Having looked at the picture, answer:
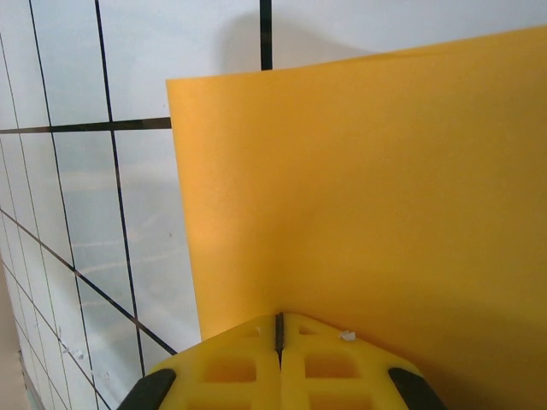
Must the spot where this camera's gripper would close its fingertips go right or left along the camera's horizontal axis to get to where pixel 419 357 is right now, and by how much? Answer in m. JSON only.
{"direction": "right", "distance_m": 0.028}

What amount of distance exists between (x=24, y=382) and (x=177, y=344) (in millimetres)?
706

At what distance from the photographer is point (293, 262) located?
87 millimetres

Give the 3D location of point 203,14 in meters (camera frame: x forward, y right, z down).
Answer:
(0.095, -0.020, -0.055)

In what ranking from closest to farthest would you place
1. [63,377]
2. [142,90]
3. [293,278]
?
[293,278] → [142,90] → [63,377]

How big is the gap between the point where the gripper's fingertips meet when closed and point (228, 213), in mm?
36

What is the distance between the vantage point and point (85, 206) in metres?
0.20

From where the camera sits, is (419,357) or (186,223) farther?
(186,223)

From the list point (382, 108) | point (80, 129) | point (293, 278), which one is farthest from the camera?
point (80, 129)

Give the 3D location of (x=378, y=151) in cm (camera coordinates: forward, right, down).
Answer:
(6.7, 2.1, -1.1)

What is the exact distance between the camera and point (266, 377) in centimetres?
6.0

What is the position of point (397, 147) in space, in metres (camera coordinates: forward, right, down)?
(0.064, 0.024, -0.012)

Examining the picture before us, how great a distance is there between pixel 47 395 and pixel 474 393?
576mm

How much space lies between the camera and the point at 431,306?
0.07 m

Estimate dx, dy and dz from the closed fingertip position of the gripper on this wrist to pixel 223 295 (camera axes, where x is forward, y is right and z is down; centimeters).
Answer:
(1.1, -1.7, -0.8)

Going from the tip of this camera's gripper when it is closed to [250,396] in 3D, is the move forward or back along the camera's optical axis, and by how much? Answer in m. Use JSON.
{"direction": "back", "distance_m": 0.037}

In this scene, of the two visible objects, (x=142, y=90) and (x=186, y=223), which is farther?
(x=142, y=90)

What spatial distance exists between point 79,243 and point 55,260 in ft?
0.26

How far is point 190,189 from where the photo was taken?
102 millimetres

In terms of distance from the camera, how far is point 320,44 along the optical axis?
0.07 metres

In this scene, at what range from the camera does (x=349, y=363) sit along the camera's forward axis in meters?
0.07

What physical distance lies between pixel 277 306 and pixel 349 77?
61 mm

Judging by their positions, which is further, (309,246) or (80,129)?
(80,129)

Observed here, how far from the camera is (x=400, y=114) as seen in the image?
6.2 cm

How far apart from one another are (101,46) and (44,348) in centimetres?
40.2

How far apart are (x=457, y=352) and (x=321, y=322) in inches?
1.24

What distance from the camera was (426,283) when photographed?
65 millimetres
